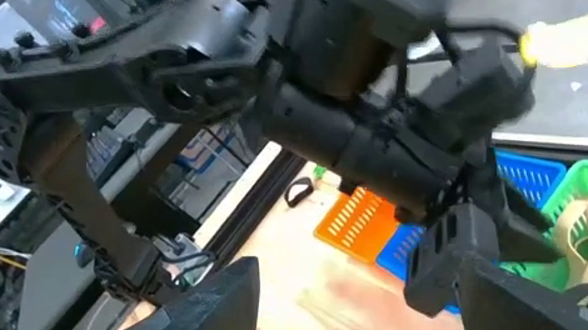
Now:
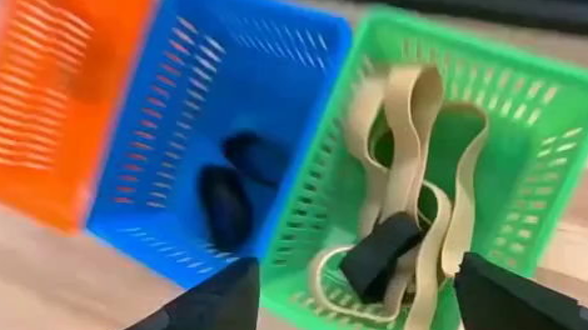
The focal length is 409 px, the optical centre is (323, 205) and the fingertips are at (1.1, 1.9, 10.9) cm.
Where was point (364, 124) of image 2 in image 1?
[569, 224]
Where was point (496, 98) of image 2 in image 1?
out of view
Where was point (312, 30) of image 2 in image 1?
[538, 173]
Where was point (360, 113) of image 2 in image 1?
[567, 217]
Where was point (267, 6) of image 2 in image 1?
[508, 157]
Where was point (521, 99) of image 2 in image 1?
out of view
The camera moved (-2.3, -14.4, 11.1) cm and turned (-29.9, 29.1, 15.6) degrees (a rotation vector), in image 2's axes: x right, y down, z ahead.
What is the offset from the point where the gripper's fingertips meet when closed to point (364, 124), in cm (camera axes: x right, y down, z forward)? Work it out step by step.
Same point in image 1: (569, 224)
Lens distortion: small
Corrected for the turn = (569, 224) rotated by (29.9, -29.1, -15.6) degrees = (317, -34)
Shift in y = -34 - 124 = -158 px
Pixels from centre = -34 - 205 = -239 px
Depth = (focal length * move down - pixels from centre * move ahead) / shift = (409 * (-14.4) - (-239) * 11.1) / (-158) = (-5889.6 - (-2652.9)) / (-158) = -3236.7 / (-158) = 20.5 cm
Right of the camera = (x - centre x) * depth / focal length = (364 - 323) * 20.5 / 409 = 2.1 cm
Down from the camera = (y - centre y) * depth / focal length = (124 - 205) * 20.5 / 409 = -4.1 cm
From the fingertips = (right, down, depth) - fingertips = (2.1, -4.1, 20.5) - (1.1, 1.9, 10.9) = (1.0, -6.0, 9.6) cm
Between the fingers? no
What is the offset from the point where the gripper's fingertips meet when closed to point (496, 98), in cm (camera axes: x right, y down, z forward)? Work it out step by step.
Same point in image 1: out of view, so can't triangulate
Depth by eye: about 20.4 cm
Right of the camera = (x - centre x) * depth / focal length = (496 - 323) * 20.4 / 409 = 8.6 cm
Down from the camera = (y - centre y) * depth / focal length = (98 - 205) * 20.4 / 409 = -5.3 cm
From the fingertips = (right, down, depth) - fingertips = (8.6, -5.3, 20.4) - (1.1, 1.9, 10.9) = (7.5, -7.2, 9.5) cm
Between the fingers? no
